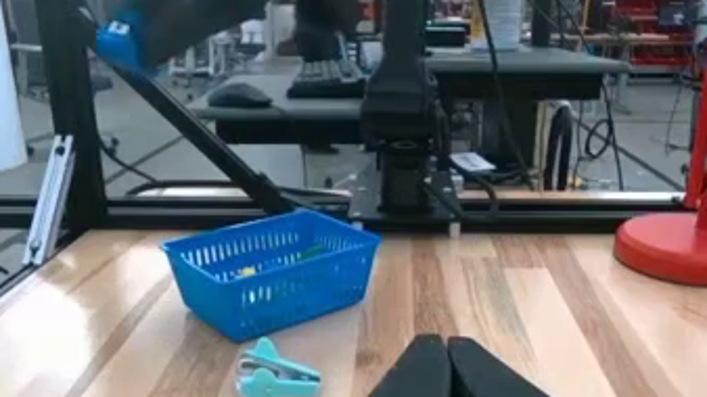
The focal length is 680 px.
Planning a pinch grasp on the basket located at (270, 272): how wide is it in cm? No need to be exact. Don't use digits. Sixteen centimetres
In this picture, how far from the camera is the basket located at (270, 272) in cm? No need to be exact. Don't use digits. Fifty centimetres
